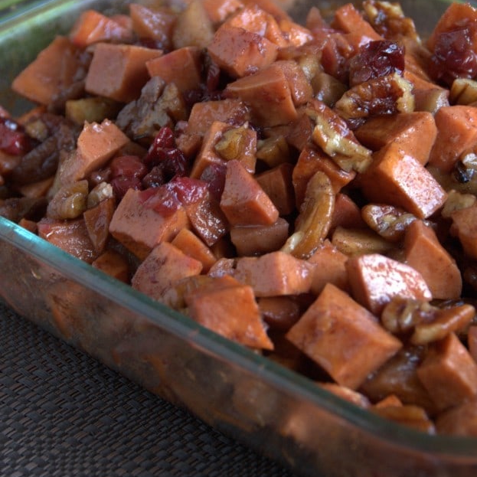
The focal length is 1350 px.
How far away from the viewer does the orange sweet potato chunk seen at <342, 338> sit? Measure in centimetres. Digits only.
35.9
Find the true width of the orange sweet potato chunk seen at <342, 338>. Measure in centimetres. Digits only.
2.5
